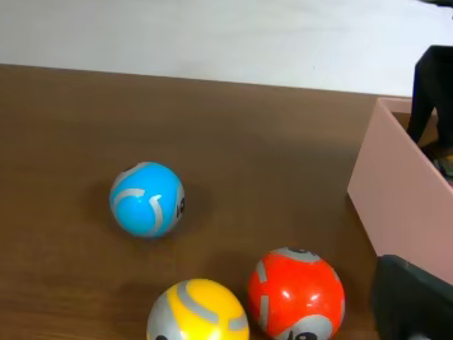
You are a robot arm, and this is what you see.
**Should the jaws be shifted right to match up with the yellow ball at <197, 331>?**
yes

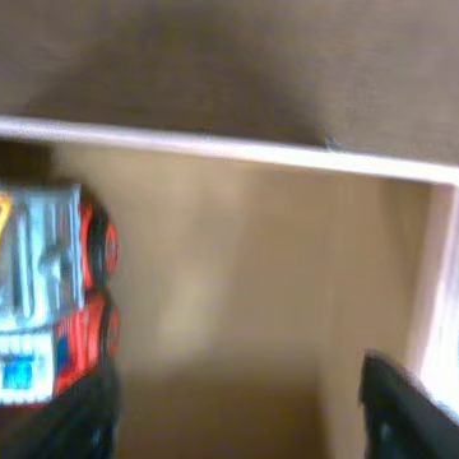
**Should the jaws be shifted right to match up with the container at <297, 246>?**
yes

